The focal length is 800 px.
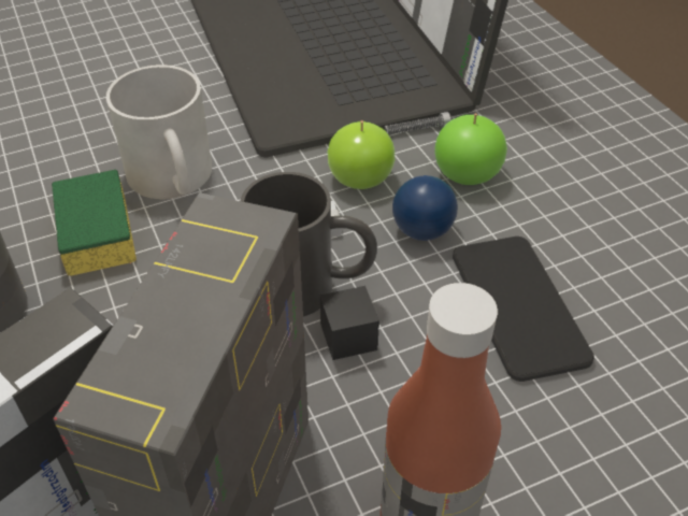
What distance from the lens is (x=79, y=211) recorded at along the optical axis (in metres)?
0.696

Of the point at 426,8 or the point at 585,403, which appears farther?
the point at 426,8

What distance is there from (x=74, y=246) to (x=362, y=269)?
0.243m

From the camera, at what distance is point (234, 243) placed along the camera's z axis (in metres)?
0.421

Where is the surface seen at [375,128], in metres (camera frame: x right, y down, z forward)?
(0.029, -0.119, 0.740)

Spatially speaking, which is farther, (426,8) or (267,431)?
(426,8)

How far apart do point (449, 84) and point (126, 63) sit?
14.54 inches

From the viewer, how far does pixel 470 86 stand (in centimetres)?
84.1

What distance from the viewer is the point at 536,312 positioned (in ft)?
2.139

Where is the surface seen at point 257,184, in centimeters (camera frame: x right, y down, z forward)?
(-6.8, -5.8, 62.6)

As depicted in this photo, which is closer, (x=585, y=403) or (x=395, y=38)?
(x=585, y=403)

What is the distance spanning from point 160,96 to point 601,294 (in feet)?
1.449

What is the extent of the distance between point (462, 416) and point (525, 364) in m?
0.235

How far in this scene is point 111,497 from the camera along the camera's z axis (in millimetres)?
390

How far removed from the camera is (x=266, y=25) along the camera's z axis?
951 millimetres

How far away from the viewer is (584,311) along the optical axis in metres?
0.664

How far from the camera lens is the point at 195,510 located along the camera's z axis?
37.7 cm
